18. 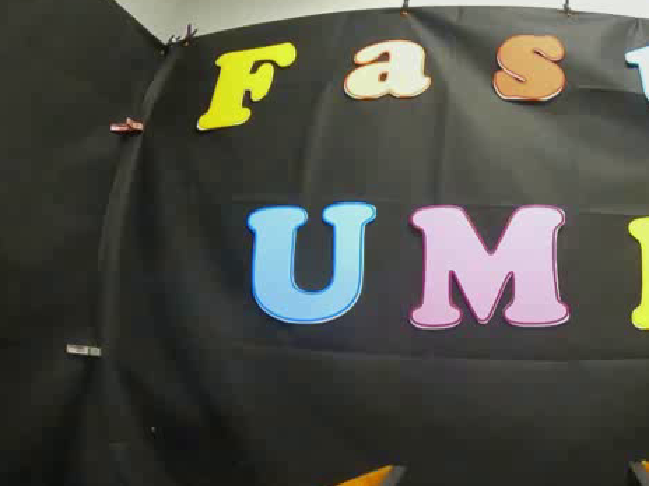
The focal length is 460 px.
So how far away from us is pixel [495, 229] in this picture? 104.1 centimeters
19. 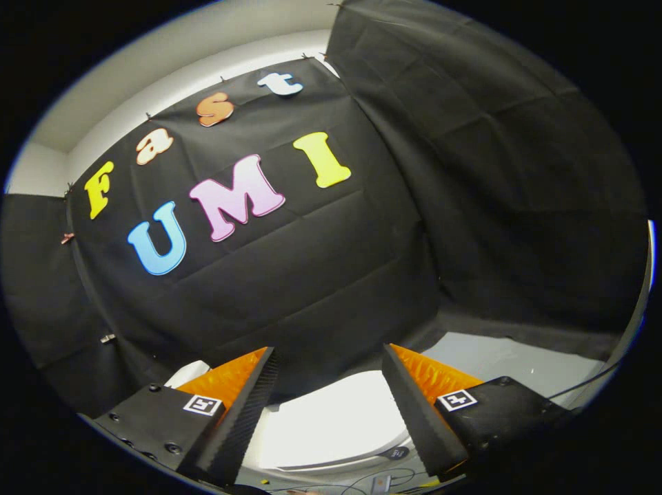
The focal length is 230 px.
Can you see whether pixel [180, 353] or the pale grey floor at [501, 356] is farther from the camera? pixel [180, 353]
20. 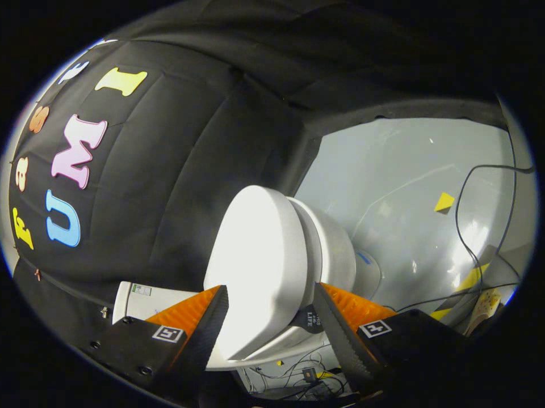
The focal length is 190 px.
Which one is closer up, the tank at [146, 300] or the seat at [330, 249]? the seat
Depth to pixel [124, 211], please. 66.4 centimeters
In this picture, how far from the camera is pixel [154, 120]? 61.2 centimeters
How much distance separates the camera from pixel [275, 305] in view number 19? 91.2 centimeters
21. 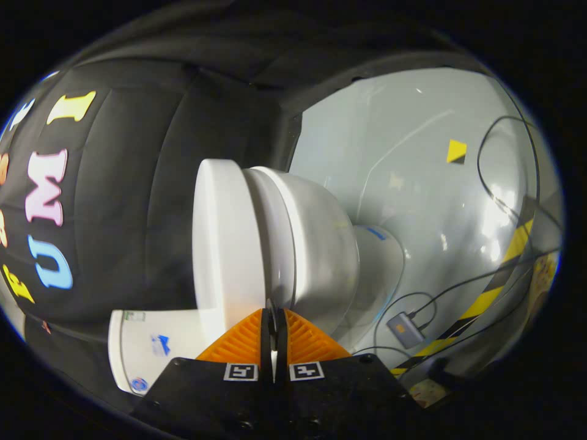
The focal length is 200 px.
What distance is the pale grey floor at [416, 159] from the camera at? 41.6 centimeters
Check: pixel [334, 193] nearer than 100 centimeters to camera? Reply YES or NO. YES
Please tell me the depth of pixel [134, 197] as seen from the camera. 60.9 centimeters
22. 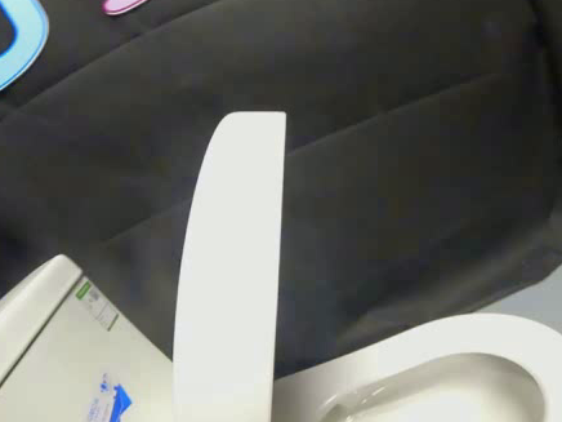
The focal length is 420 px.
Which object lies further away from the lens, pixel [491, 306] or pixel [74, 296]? pixel [491, 306]
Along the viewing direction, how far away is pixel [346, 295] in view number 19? 96.8 centimeters
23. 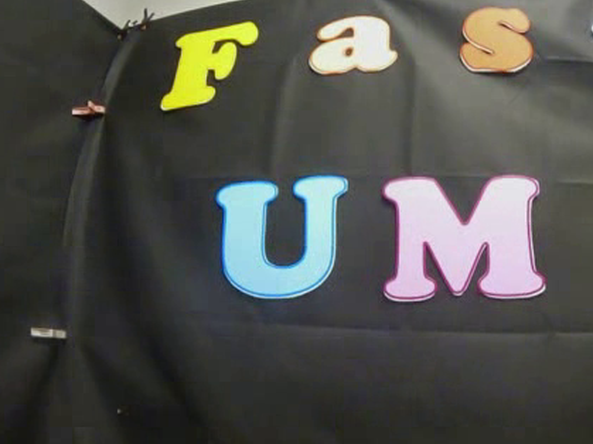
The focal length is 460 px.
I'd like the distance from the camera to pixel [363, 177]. 114.2 centimeters
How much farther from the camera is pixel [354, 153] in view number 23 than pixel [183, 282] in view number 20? 26.1 centimeters
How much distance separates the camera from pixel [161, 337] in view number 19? 82.4 centimeters
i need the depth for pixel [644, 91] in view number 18 107.7 centimeters
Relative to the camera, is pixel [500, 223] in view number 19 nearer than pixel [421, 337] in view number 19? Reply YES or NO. YES
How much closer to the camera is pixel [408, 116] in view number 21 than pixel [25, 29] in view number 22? 29.1 centimeters
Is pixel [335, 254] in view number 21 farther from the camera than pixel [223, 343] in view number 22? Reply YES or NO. YES
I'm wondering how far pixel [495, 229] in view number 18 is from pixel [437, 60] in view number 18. 66.1 centimeters
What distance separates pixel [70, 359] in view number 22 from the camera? 39.7 centimeters
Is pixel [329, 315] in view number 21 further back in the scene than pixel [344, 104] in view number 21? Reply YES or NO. NO
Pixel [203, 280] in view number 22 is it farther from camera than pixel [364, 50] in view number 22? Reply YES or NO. NO
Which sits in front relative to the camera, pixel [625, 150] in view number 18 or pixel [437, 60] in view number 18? pixel [625, 150] in view number 18
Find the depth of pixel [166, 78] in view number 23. 145.5 centimeters
